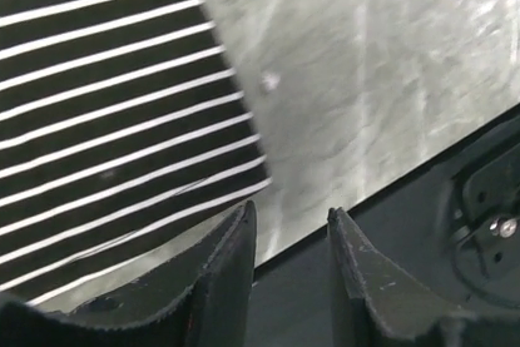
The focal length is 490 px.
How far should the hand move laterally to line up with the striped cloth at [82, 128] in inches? left 3.1 inches
